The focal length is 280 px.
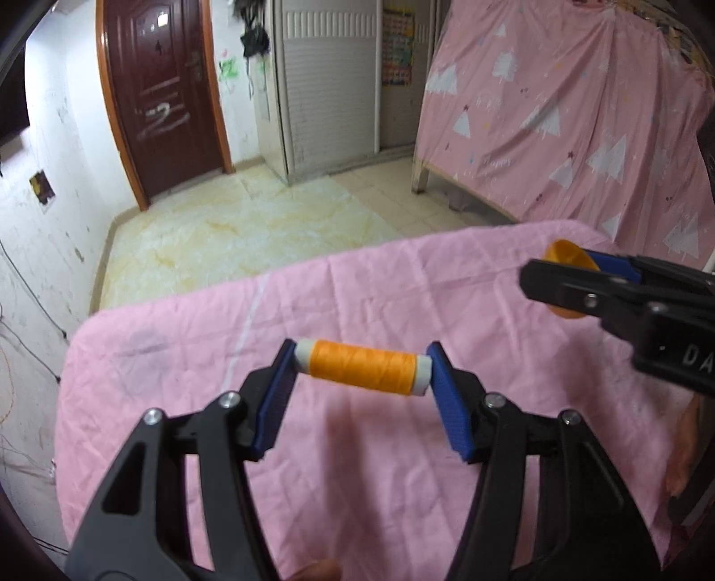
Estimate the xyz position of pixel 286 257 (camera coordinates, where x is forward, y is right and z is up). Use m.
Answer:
(1.327, -0.372, 0.123)

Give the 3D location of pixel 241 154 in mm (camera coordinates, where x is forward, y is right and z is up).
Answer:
(2015, -1020, 1090)

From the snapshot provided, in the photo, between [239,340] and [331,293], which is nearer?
[239,340]

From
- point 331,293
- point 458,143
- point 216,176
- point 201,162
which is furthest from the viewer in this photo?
point 216,176

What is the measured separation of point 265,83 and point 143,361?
1.87 metres

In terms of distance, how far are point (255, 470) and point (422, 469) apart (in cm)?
8.2

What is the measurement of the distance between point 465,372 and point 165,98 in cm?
238.9

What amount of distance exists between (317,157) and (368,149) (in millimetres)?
438

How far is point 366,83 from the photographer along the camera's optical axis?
1.57 meters

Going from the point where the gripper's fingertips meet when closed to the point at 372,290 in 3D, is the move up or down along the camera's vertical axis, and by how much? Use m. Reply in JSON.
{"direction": "up", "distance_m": 0.030}

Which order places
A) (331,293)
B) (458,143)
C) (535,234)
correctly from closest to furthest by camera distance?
(331,293) < (535,234) < (458,143)

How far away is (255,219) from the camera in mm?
1554

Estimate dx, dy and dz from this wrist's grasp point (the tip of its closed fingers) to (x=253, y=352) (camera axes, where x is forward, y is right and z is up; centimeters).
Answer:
(2.0, -6.4, -0.7)

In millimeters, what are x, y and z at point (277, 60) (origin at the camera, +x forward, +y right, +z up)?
(1162, -489, 1296)

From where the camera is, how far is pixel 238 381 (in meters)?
0.14

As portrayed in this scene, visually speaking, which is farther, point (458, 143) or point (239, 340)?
point (458, 143)

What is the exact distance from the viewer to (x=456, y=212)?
162.1cm

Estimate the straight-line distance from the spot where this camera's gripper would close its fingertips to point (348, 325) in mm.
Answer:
38

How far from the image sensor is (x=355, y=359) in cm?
10.8

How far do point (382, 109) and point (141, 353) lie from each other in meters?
2.21

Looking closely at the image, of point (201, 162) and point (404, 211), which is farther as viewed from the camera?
point (201, 162)

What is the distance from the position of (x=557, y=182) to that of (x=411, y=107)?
150.3 cm

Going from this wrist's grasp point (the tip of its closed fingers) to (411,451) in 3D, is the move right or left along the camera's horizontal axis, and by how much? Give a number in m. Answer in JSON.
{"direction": "right", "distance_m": 0.025}

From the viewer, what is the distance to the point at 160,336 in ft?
0.50

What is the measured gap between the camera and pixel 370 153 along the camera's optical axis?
202.9 cm

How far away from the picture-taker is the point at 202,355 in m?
0.15

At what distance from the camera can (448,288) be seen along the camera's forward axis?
18.7 centimetres
